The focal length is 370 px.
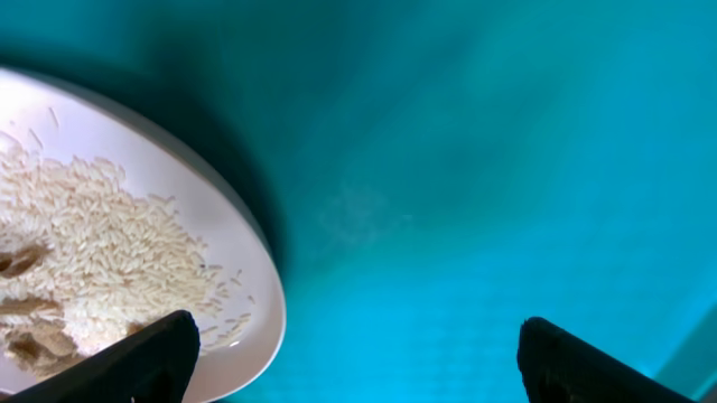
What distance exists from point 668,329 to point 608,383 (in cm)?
17.6

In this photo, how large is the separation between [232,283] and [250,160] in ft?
0.199

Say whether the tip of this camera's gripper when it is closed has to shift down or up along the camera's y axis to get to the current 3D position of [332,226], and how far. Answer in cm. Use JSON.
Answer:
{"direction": "up", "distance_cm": 2.4}

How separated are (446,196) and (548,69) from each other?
0.179 feet

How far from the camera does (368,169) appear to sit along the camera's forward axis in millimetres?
135

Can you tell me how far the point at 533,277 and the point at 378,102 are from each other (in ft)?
0.360

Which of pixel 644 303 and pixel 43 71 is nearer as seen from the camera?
pixel 43 71

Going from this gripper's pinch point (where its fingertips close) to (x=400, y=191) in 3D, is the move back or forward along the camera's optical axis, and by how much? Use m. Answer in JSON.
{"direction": "forward", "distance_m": 0.045}

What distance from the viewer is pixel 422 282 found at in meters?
0.168

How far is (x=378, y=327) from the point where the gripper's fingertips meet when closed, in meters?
0.097

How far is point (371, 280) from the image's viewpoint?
16.7 cm

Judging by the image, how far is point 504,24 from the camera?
0.107 m

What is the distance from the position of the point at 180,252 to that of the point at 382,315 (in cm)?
9.7

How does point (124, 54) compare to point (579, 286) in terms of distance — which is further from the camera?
point (579, 286)

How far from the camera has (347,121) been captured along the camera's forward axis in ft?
0.407

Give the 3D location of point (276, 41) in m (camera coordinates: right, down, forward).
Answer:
(-0.025, -0.049, 0.110)

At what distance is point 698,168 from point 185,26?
184 mm

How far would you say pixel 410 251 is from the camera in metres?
0.157

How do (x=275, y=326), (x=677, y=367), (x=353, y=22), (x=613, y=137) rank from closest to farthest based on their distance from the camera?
(x=353, y=22)
(x=613, y=137)
(x=275, y=326)
(x=677, y=367)

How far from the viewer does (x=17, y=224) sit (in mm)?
134

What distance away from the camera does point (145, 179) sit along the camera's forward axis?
0.429ft

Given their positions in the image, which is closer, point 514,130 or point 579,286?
point 514,130

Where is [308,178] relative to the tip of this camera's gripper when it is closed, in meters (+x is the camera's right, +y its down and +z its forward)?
(-0.018, -0.043, 0.042)

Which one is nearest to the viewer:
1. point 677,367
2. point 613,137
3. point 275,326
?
point 613,137

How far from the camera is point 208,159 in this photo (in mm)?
132

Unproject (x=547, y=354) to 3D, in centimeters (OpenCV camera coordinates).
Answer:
(4.2, 3.4, 8.2)

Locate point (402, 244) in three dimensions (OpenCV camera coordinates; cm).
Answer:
(1.8, 1.8, 15.5)
